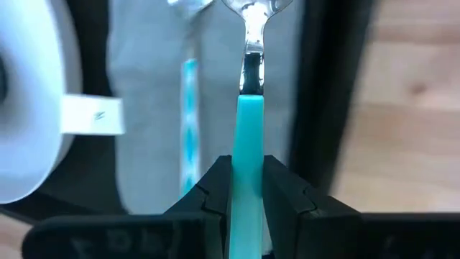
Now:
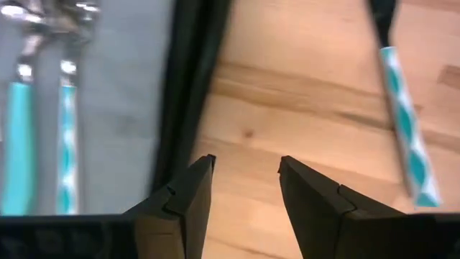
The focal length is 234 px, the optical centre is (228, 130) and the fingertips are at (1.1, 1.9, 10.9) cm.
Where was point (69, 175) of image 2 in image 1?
[193, 162]
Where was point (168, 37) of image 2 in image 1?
out of view
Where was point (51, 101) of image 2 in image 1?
[173, 82]
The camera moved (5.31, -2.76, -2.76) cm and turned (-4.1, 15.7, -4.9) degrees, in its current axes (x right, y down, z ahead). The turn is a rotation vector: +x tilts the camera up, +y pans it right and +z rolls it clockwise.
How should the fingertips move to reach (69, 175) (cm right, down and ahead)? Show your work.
Same point in image 1: (193, 162)
Lens distortion: small
Corrected for the turn = (193, 162) rotated by (4.1, -15.7, 4.9) degrees = (121, 141)
Parallax in x = 121 - 69 = 52 px
Pixels from centre = 121 - 228 = -107 px
Depth = (focal length × move right - pixels from centre × move ahead) / parallax = (234 × 5.31 - (-107) × (-2.76)) / 52 = (1242.54 - 295.32) / 52 = 947.22 / 52 = 18.2 cm
Right of the camera = (x - centre x) × depth / focal length = (69 - 228) × 18.2 / 234 = -12.4 cm
Down from the camera = (y - centre y) × depth / focal length = (175 - 130) × 18.2 / 234 = 3.5 cm
Offset = (right, down, depth) - fingertips = (-12.4, 3.5, 18.2) - (1.1, 1.9, 10.9) = (-13.5, 1.6, 7.3) cm
Between the fingers? no
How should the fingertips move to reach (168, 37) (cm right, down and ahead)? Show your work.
Same point in image 1: out of view, so can't triangulate
Depth by eye ≈ 15.8 cm
Right of the camera = (x - centre x) × depth / focal length = (168 - 228) × 15.8 / 234 = -4.1 cm
Down from the camera = (y - centre y) × depth / focal length = (37 - 130) × 15.8 / 234 = -6.3 cm
Offset = (right, down, depth) - fingertips = (-4.1, -6.3, 15.8) - (1.1, 1.9, 10.9) = (-5.2, -8.2, 4.9) cm
Between the fingers? no
